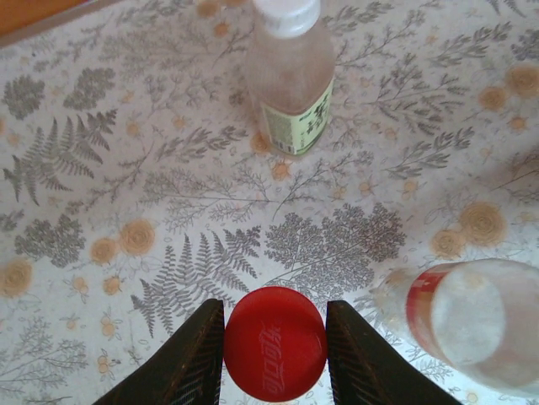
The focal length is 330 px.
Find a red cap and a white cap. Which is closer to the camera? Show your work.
Red cap: at (274, 350), depth ≈ 8.6 cm
White cap: at (286, 13), depth ≈ 17.4 cm
Comparison: 8.6 < 17.4
Closer to the camera: red cap
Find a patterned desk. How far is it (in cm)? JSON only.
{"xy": [101, 211], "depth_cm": 37.4}
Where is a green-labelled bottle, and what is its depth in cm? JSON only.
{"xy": [295, 93], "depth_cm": 23.3}
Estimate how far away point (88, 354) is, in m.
0.339
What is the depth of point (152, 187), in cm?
37.4
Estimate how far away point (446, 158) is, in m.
0.349
